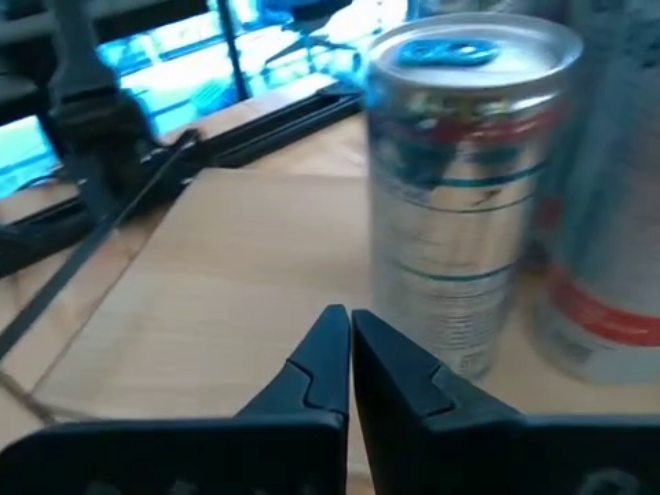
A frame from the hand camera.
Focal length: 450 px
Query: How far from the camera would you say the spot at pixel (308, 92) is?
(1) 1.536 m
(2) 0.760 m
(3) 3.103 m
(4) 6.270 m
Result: (2) 0.760 m
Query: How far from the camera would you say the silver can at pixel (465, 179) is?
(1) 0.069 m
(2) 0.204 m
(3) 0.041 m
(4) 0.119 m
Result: (4) 0.119 m
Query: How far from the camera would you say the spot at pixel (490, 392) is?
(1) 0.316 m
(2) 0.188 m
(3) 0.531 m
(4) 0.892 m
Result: (2) 0.188 m
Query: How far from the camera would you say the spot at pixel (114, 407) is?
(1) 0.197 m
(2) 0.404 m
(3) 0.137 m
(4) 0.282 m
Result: (1) 0.197 m
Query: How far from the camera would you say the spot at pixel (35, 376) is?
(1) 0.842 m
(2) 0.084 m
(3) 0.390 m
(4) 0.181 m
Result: (3) 0.390 m
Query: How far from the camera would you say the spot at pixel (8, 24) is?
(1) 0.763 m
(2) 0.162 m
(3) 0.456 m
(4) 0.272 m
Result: (1) 0.763 m
